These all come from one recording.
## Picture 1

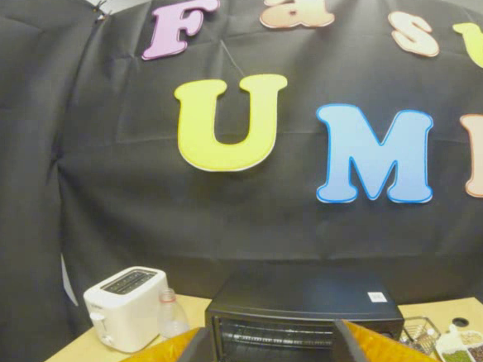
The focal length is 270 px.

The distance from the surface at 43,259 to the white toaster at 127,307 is 0.59 m.
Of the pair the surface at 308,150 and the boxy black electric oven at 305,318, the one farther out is the surface at 308,150.
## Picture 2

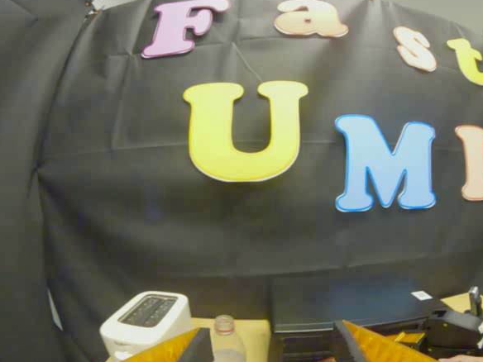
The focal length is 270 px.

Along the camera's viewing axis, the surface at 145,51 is 0.79 m out.
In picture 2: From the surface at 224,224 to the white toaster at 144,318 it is 0.36 m.
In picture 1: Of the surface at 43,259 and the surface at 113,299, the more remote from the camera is the surface at 43,259.
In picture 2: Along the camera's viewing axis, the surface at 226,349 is 0.34 m out.
